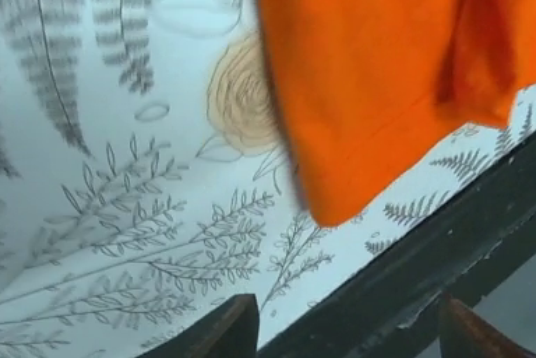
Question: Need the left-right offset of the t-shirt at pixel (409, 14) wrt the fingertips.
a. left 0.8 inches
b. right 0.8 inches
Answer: b. right 0.8 inches

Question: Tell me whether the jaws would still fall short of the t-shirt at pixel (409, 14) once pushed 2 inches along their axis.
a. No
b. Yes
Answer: b. Yes

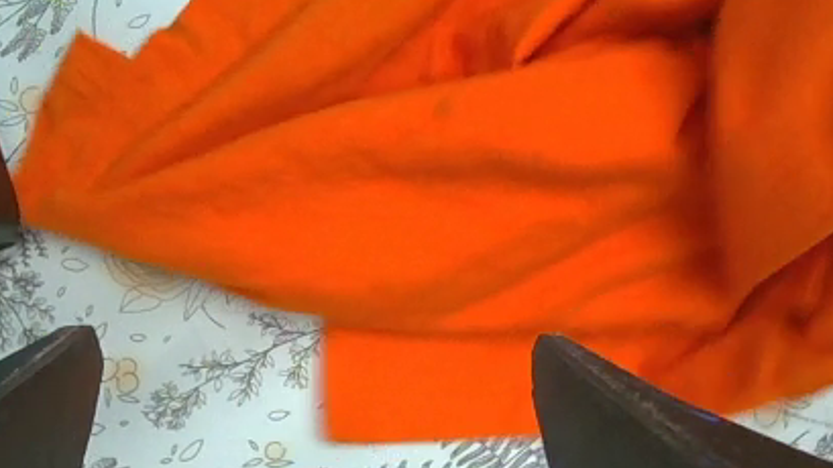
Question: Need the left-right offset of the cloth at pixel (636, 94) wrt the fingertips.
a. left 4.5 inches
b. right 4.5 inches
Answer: b. right 4.5 inches

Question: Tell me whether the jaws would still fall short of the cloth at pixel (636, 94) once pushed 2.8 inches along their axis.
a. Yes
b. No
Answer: a. Yes

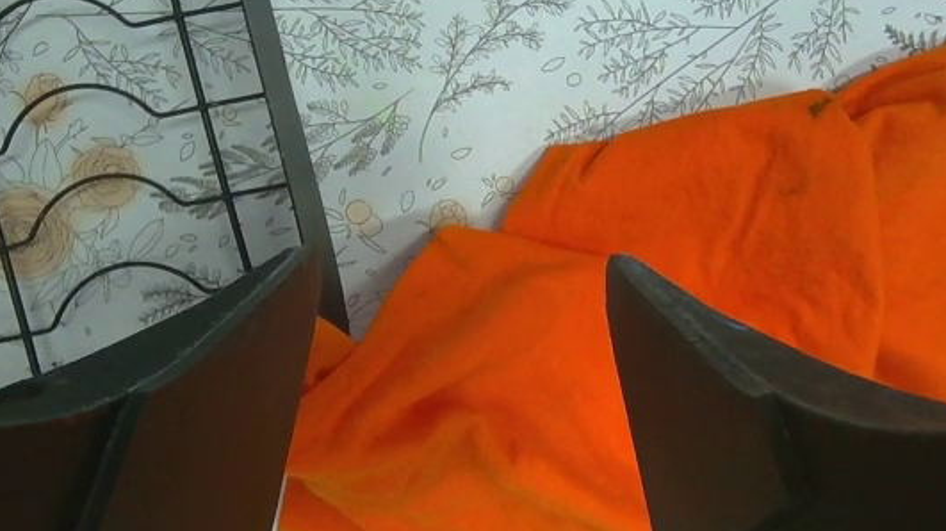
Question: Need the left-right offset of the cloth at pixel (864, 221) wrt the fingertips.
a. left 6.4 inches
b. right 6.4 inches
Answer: b. right 6.4 inches

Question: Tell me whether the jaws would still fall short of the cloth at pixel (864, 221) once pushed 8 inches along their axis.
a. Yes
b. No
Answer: b. No

